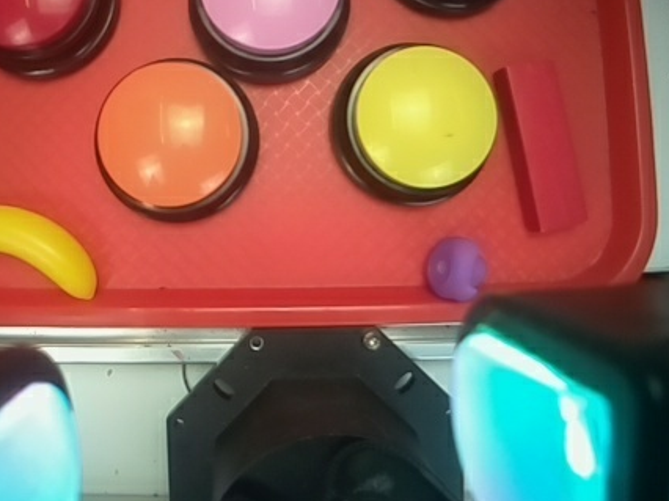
To pass between the yellow button at (423, 118) and the orange button at (173, 132) without going around either, which side of the orange button at (173, 132) should the fingers skim past, right or left?
Answer: right
To slide the yellow plastic banana toward the centre of the photo, which side of it should you push on, right or left?
Answer: left
If you tore the picture into two strips with a vertical tear separating the orange button at (173, 132) from the yellow button at (423, 118), which strip would the yellow button at (423, 118) be on, the left or right strip?
Answer: right
If a flashlight at the flat red block at (541, 146) were aimed straight at the yellow plastic banana, which way across the photo would its beam point, right or left?
Answer: left
If you spun the picture half a turn, which of the flat red block at (541, 146) or the yellow plastic banana would sit higher in the frame?
Answer: the yellow plastic banana
